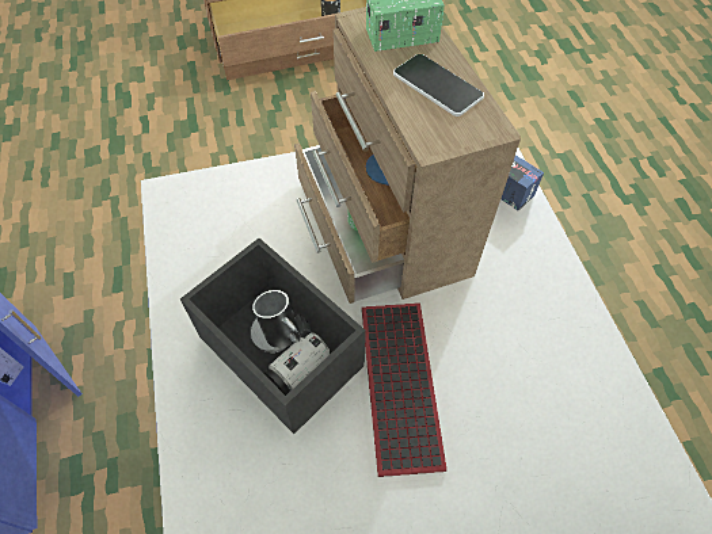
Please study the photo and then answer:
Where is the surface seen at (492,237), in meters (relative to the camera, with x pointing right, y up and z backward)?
(0.327, 0.070, -1.386)

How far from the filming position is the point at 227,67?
263.1 cm

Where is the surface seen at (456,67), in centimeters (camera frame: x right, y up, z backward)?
(18.3, 36.5, -105.5)

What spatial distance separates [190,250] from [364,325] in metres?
0.46

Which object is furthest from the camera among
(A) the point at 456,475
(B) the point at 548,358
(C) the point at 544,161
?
(C) the point at 544,161

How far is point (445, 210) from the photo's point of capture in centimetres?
105.7

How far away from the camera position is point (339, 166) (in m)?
1.19

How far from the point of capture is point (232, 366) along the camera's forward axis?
1.16m

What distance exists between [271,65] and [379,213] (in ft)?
5.73

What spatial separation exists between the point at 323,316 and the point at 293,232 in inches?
12.22

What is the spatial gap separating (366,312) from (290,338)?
0.22 meters

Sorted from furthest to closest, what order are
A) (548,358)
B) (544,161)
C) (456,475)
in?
(544,161) → (548,358) → (456,475)

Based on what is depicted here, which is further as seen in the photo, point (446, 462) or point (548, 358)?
point (548, 358)

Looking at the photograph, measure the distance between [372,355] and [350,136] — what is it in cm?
51.2

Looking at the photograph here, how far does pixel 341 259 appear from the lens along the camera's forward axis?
1.21 m

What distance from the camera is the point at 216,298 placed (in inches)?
46.31

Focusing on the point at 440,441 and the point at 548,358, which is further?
the point at 548,358

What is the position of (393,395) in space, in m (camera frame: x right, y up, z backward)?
(0.076, -0.257, -1.163)

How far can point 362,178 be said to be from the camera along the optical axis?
1.28 meters

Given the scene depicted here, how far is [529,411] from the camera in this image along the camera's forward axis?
45.71 inches

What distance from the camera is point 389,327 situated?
1241mm

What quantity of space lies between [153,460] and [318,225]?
3.146ft
